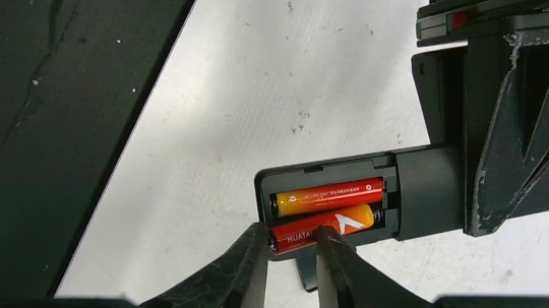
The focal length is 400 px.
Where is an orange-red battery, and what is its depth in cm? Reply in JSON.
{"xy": [336, 195], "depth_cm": 15.3}
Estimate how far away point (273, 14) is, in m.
0.32
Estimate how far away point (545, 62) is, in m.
0.14
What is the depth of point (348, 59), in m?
0.35
